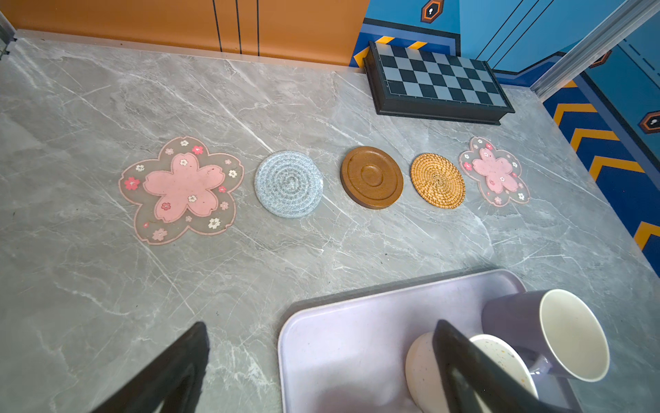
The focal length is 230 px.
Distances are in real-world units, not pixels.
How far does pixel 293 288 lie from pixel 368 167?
8.67 inches

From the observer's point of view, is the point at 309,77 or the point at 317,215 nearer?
the point at 317,215

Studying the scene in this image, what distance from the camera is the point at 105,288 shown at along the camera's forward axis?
0.256 meters

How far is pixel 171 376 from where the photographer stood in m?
0.072

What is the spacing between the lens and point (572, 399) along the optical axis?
31.5 centimetres

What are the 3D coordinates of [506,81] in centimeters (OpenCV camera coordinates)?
(52.3, -32.1, 65.4)

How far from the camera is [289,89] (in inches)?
17.32

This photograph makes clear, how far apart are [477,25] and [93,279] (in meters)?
0.781

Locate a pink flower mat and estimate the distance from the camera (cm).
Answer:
(182,188), 31.8 cm

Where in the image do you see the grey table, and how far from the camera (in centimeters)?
[321,250], 32.7 centimeters

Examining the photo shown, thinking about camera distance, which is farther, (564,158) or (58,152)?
(564,158)

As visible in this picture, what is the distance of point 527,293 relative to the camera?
0.975 feet

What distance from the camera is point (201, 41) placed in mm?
449

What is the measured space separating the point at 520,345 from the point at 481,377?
0.308 m

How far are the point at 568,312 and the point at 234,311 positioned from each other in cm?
41.4

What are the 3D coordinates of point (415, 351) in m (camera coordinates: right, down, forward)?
(0.111, 0.165, 0.274)

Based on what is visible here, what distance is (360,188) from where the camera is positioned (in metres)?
0.372

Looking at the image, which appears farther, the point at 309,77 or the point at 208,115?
the point at 309,77

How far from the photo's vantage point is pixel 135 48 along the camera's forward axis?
0.400 metres
